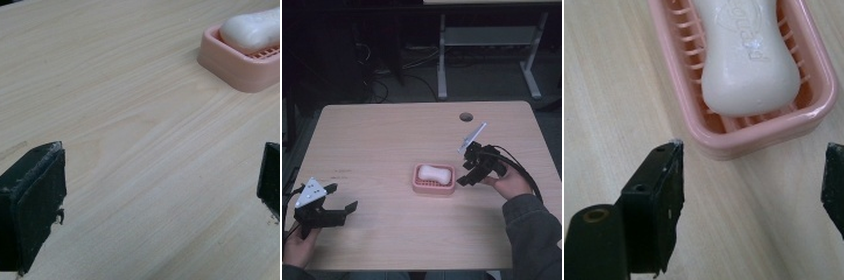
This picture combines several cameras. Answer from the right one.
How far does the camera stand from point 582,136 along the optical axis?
0.191m

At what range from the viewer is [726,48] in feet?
0.455

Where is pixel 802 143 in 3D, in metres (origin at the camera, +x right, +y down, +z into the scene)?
(0.062, 0.002, 0.174)

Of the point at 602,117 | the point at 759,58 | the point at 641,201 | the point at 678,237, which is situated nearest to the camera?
the point at 641,201

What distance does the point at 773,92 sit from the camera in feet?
0.445

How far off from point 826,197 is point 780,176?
0.256 ft

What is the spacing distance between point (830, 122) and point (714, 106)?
80 mm

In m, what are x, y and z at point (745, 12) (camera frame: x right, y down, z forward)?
(0.021, -0.063, 0.140)

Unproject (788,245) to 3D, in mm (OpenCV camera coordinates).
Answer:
(50, 62, 163)

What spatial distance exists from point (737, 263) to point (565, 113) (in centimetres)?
14.6

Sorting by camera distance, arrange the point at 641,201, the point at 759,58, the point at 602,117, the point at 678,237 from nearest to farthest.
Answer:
the point at 641,201
the point at 759,58
the point at 678,237
the point at 602,117

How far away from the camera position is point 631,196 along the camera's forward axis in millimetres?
69

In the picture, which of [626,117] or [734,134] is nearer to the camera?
[734,134]

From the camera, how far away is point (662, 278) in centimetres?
16.8

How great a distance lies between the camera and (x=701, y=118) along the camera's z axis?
15.1cm

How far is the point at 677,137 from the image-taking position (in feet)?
0.599

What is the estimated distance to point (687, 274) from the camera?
167mm

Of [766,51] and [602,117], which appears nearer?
[766,51]

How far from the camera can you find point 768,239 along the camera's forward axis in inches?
6.50

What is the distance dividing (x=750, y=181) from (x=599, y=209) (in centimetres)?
11.6

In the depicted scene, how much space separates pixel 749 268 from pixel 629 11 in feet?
0.616

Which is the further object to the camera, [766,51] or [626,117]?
[626,117]

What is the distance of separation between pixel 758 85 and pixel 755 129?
2.2cm
